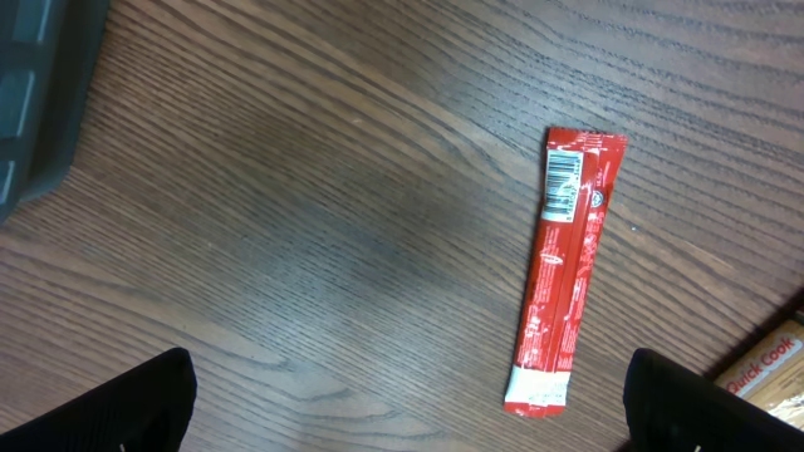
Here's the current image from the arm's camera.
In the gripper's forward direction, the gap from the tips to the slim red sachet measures 0.10 metres.
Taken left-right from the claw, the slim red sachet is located 0.08 metres to the right.
